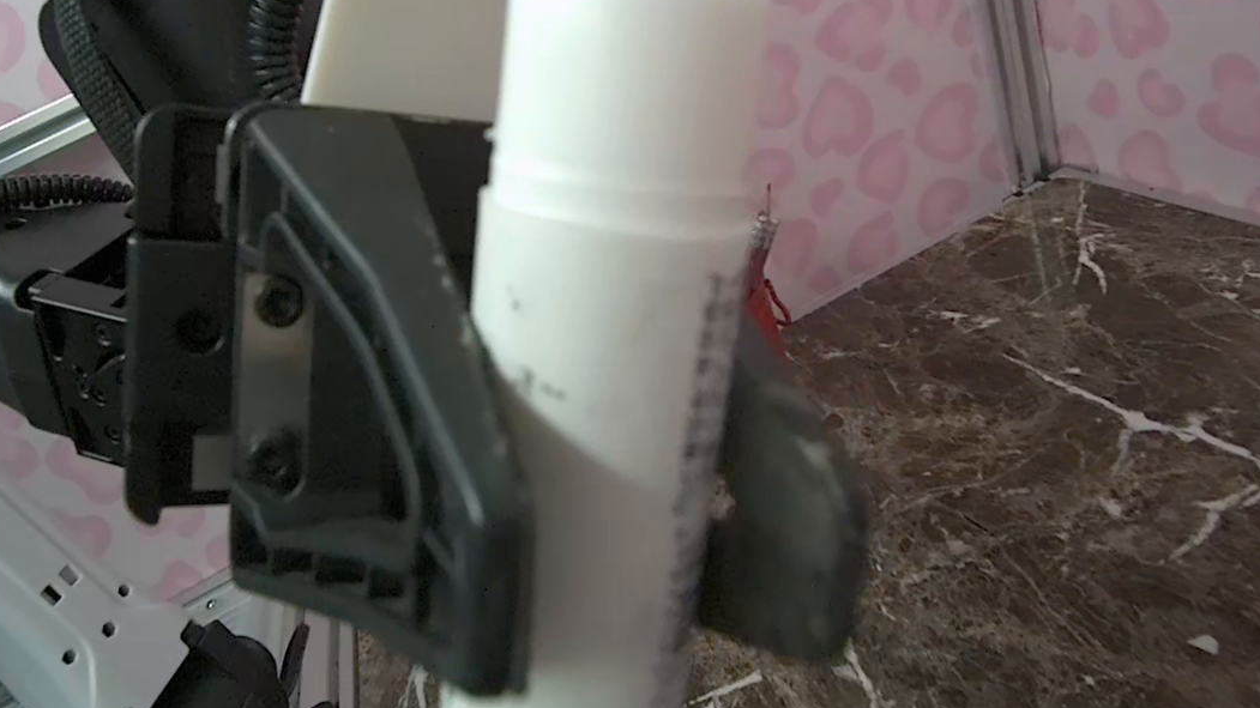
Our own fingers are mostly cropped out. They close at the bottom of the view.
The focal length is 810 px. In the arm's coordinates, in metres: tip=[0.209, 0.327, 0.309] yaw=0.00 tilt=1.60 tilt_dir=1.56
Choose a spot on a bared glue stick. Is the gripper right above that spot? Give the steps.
Bared glue stick: pixel (607, 333)
Where the gripper would land: (527, 704)
Gap right in the image ≈ 0.026 m
Gap up in the image ≈ -0.008 m, after correcting for the viewing angle (in raw pixels, the point is above the landing spot)
Image right, in the arm's axes = (cos(yaw), sin(yaw)) = (cos(0.00), sin(0.00)) = (1.000, 0.000)
Image up, in the arm's axes = (-sin(yaw), cos(yaw)) = (0.000, 1.000)
Move = gap right × image right + gap up × image up = 0.026 × (1.000, 0.000) + (-0.008) × (0.000, 1.000) = (0.026, -0.008) m
New position = tip + move = (0.209, 0.327) + (0.026, -0.008) = (0.235, 0.319) m
Length of the move = √(0.026² + (-0.008)²) = 0.027 m
Lined up (within 0.02 m)? 0.027 ≥ 0.02, so no
